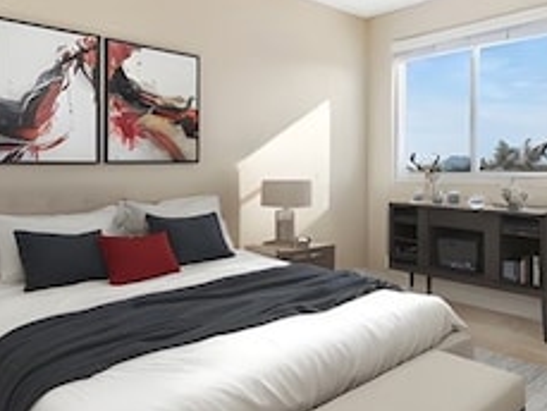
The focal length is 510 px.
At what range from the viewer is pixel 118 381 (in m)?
1.63

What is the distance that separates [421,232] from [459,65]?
156 cm

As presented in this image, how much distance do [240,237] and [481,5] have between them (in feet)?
9.17

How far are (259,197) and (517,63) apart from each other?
7.89 feet

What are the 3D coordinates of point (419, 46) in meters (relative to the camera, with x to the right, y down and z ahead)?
(1.34, -1.51, 4.69)

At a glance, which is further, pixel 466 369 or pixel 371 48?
pixel 371 48

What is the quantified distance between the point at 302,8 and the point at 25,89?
2608 millimetres

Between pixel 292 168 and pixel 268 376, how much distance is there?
2982 millimetres

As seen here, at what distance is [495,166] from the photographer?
4358 mm

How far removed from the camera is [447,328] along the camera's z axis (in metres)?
2.66

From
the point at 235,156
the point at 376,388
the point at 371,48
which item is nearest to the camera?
the point at 376,388

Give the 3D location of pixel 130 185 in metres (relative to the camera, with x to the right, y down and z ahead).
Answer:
(-1.02, -0.17, 3.53)

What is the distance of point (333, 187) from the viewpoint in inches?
196

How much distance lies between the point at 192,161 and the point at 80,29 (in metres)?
1.20

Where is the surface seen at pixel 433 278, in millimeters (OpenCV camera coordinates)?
(1420, 620, 4649)

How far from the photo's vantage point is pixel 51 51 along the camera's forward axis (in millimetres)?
3058

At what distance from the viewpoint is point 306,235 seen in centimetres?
469

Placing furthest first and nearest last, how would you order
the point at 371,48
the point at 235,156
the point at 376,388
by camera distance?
1. the point at 371,48
2. the point at 235,156
3. the point at 376,388

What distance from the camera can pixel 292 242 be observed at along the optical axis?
4.20 m

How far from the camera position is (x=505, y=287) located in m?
3.86

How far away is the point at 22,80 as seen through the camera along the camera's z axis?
117 inches

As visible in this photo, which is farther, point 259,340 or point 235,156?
point 235,156

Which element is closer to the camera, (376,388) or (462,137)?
(376,388)
